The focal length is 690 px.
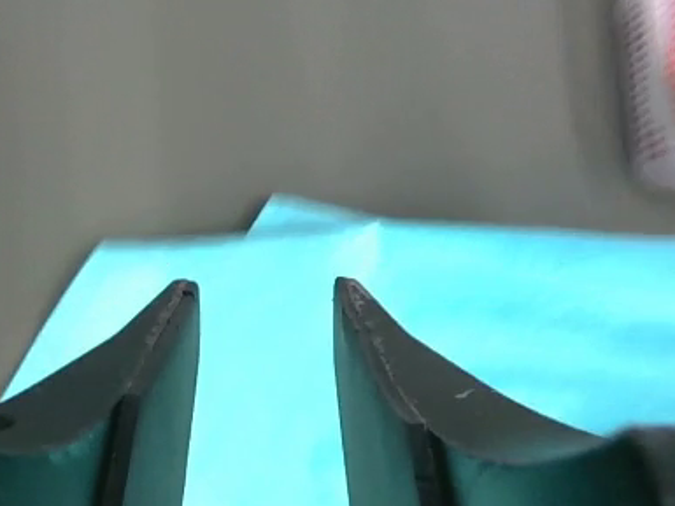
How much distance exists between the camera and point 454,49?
0.559 meters

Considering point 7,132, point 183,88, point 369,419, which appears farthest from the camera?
point 183,88

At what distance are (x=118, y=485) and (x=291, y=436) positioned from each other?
1.214 feet

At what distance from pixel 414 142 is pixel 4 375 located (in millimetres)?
326

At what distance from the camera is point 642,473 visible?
3.5 cm

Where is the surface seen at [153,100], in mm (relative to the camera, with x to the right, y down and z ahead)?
(-115, -96, 415)

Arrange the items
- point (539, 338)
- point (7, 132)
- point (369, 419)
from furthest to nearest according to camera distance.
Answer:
point (539, 338) > point (7, 132) > point (369, 419)

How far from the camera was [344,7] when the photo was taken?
0.506 metres

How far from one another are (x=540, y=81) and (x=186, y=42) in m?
0.324

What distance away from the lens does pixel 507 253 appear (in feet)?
1.664

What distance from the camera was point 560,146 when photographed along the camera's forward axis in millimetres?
605

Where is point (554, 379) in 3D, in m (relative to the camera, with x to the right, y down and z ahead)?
(0.159, 0.093, 0.534)

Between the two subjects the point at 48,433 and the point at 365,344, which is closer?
the point at 48,433

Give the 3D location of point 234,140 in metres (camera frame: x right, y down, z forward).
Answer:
(-0.068, -0.073, 0.441)

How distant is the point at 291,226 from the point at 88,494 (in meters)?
0.389

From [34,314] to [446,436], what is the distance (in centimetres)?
34.0

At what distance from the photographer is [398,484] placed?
7.5 centimetres

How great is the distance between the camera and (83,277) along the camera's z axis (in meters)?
0.373

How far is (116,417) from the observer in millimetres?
76

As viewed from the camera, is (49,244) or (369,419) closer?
(369,419)

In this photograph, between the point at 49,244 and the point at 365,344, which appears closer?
the point at 365,344

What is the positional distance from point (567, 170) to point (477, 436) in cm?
57.2

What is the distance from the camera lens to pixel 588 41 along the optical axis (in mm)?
648
